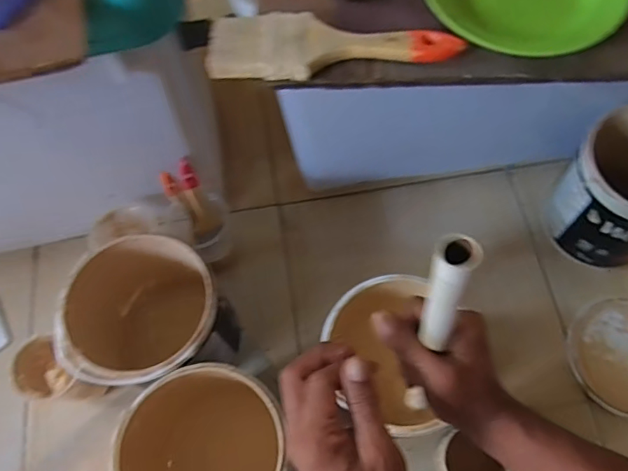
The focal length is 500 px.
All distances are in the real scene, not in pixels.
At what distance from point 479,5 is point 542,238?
1.500 feet

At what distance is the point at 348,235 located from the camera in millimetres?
829

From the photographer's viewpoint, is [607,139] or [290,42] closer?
[290,42]

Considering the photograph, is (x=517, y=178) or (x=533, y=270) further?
(x=517, y=178)

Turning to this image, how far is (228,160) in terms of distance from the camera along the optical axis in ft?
2.921

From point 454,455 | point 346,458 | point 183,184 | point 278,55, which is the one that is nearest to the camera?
point 346,458

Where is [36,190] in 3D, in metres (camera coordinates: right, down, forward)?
(-0.498, -0.076, 0.952)

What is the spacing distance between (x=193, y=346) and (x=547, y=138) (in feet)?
2.040

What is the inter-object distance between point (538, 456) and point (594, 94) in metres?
0.585

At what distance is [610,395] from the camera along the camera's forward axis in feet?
2.195

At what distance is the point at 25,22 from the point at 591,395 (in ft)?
2.580

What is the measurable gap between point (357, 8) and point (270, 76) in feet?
0.376

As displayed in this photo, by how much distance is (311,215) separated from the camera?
85.4cm

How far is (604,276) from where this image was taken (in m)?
0.769

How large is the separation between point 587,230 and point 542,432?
0.440 m

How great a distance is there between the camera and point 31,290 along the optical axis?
82.3 cm

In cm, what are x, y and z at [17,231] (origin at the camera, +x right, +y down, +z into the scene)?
(-53.5, -0.3, 95.5)

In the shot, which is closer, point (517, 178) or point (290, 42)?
point (290, 42)

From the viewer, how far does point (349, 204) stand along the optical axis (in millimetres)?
862

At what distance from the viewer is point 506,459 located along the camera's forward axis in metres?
0.375

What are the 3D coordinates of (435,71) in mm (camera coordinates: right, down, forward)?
(105, -137, 432)

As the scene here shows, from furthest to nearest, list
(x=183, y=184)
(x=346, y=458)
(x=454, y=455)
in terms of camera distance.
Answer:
(x=183, y=184), (x=454, y=455), (x=346, y=458)

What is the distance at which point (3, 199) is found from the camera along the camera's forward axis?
0.923 meters
